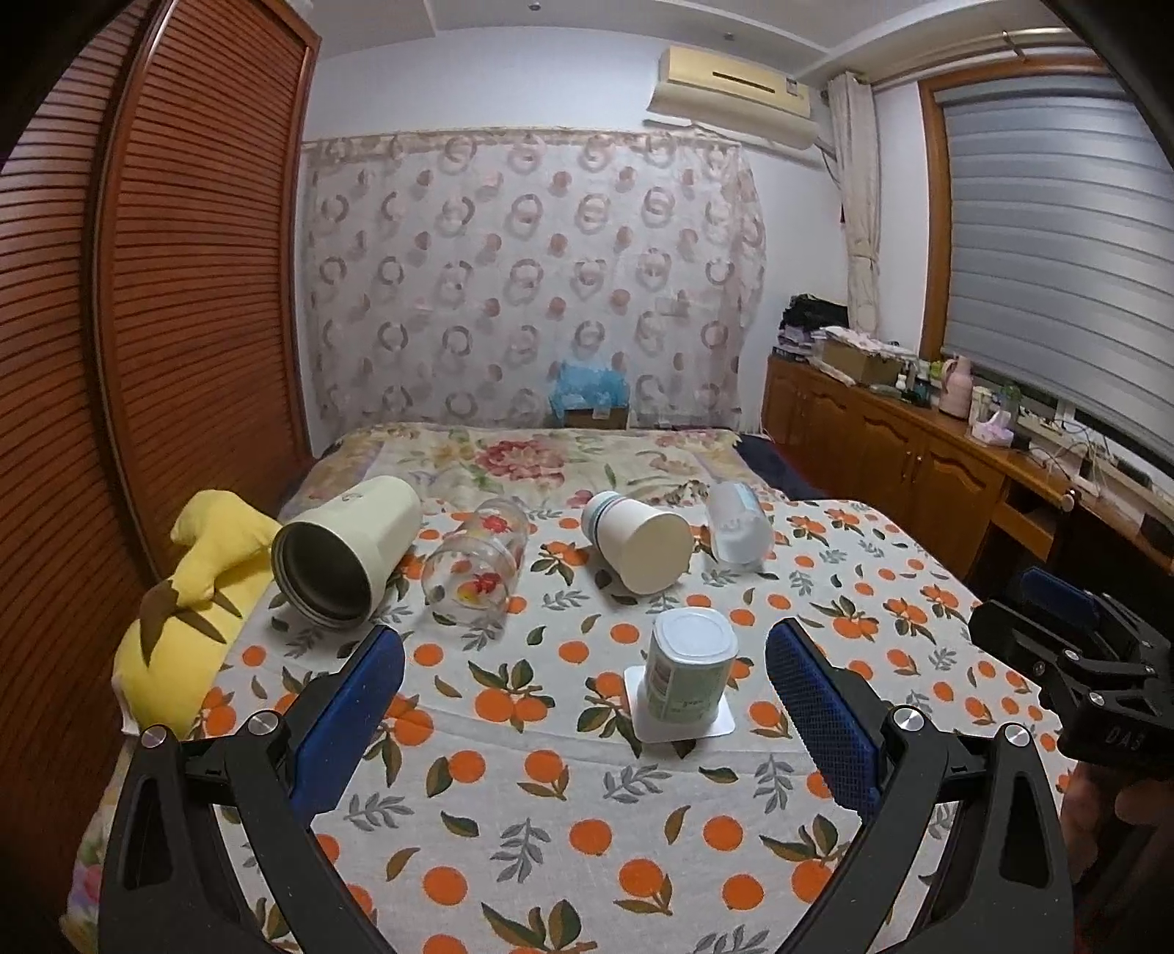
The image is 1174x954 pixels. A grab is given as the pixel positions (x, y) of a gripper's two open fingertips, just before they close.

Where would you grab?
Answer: [[416, 565], [529, 565]]

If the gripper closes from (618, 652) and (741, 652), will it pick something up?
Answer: Yes

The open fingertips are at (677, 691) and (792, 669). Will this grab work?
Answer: No

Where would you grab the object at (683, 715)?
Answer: [[629, 657], [744, 685]]

